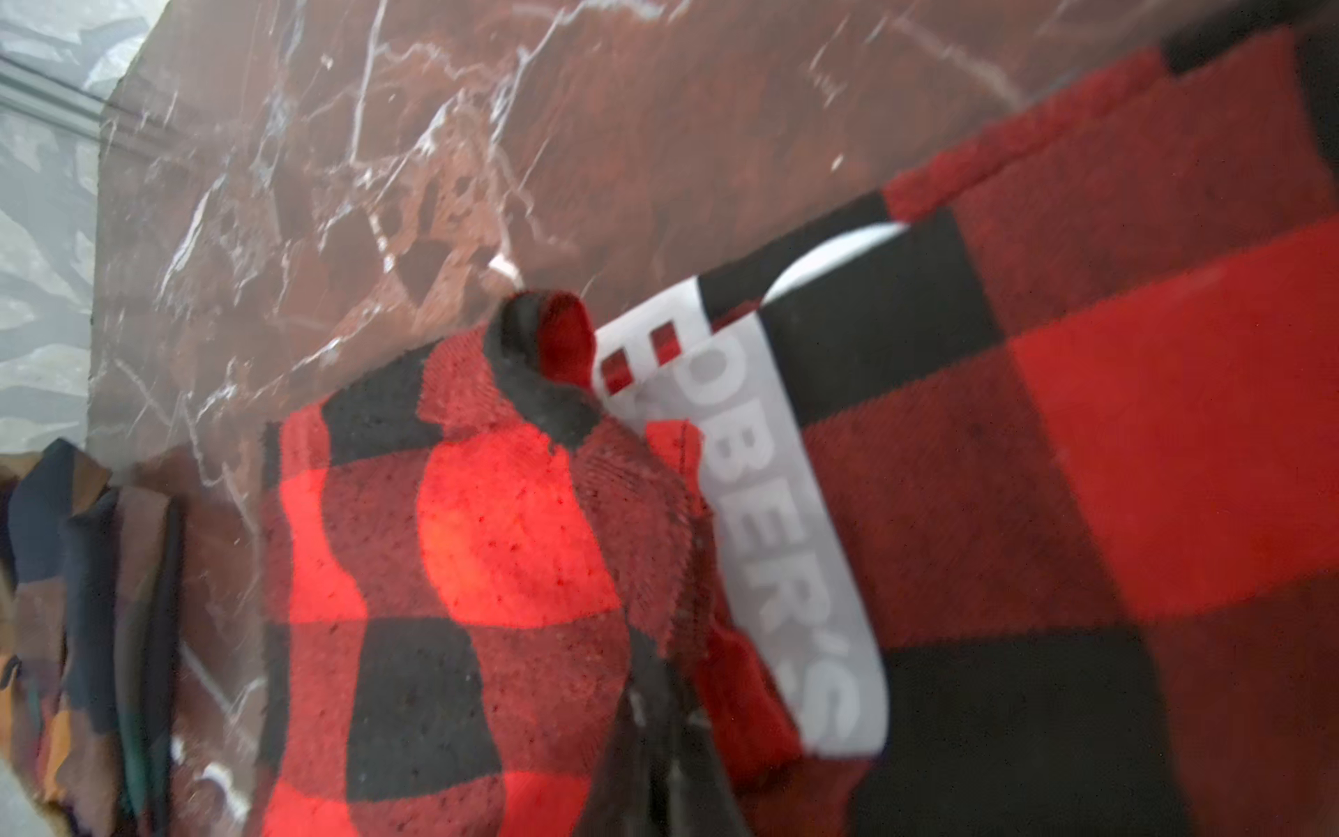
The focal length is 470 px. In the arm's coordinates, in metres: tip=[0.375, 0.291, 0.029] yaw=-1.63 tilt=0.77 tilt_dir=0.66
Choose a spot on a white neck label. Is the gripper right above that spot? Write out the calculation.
White neck label: pixel (783, 543)
Going straight down, the gripper lands at: (679, 666)
Gap right in the picture ≈ 0.024 m
Gap up in the picture ≈ 0.027 m
Picture right, in the arm's axes = (cos(yaw), sin(yaw)) = (cos(-1.63), sin(-1.63)) = (-0.059, -0.998)
Picture up, in the arm's axes = (-sin(yaw), cos(yaw)) = (0.998, -0.059)
Move = gap right × picture right + gap up × picture up = 0.024 × (-0.059, -0.998) + 0.027 × (0.998, -0.059) = (0.026, -0.026) m
New position = tip + move = (0.375, 0.291) + (0.026, -0.026) = (0.401, 0.265) m
Length of the move = √(0.026² + (-0.026)²) = 0.037 m
Lined up (within 0.02 m)? 0.037 ≥ 0.02, so no
